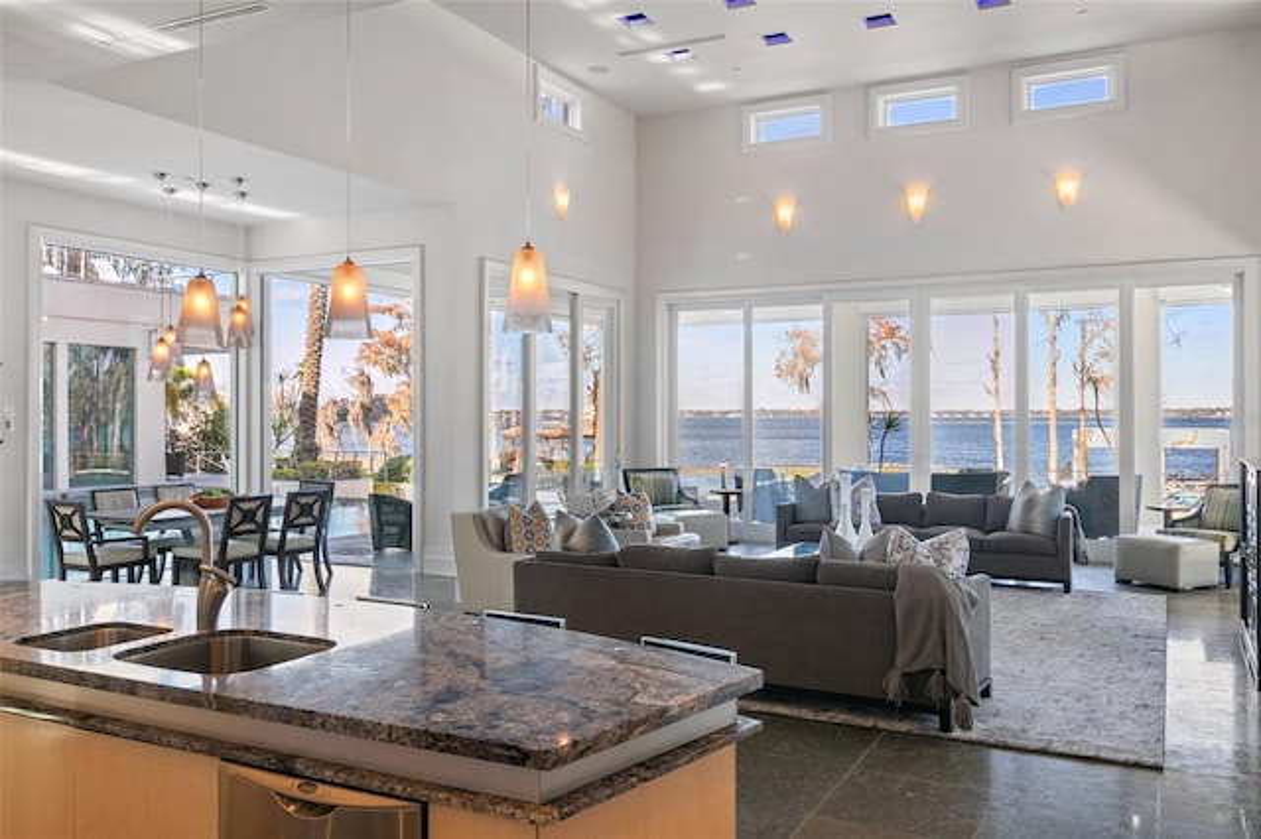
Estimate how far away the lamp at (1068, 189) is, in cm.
1011.7
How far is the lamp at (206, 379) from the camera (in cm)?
926.6
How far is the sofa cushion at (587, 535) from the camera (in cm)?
634.4
